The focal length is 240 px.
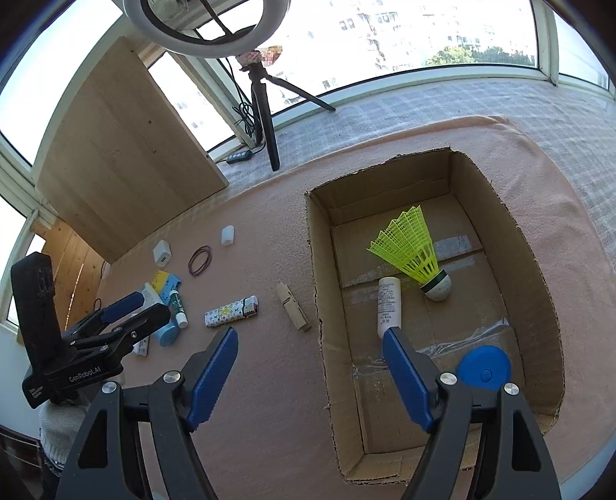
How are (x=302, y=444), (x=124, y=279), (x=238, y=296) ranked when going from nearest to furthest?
(x=302, y=444), (x=238, y=296), (x=124, y=279)

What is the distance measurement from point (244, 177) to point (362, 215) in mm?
272

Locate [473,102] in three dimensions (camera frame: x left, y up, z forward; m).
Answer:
(-0.314, 0.315, 0.288)

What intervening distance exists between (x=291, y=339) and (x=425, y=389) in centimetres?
18.6

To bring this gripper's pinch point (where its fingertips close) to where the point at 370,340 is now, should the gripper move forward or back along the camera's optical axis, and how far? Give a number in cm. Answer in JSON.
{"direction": "forward", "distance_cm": 7.5}

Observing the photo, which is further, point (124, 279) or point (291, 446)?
point (124, 279)

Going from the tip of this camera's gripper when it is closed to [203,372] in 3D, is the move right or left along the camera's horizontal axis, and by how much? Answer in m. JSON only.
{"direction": "left", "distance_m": 0.040}

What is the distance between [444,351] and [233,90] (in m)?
0.541

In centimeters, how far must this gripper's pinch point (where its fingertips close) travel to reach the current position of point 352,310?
10.3

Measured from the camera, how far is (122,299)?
0.208m

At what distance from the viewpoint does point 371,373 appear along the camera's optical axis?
18.9 cm

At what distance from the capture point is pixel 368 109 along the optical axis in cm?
37.8

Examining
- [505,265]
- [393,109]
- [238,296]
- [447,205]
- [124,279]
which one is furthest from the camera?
[124,279]

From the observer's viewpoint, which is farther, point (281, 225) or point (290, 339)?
point (281, 225)

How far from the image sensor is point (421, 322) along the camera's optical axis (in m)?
0.191

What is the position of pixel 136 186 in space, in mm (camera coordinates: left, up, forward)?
(381, 178, 401)

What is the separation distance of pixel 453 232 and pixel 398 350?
173mm

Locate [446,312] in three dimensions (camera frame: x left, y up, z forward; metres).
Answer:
(-0.122, -0.041, 0.185)

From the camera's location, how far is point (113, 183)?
0.381 metres

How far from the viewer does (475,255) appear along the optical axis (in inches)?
7.55

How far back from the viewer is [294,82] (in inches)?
15.82

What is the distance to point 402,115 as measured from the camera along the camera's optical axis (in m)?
0.334

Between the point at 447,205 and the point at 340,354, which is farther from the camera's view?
the point at 447,205

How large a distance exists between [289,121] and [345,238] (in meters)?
0.351

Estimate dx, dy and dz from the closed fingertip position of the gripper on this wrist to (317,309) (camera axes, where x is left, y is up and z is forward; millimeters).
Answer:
(-5, 5, 42)

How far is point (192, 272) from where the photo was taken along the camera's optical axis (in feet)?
1.175

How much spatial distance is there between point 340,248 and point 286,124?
363mm
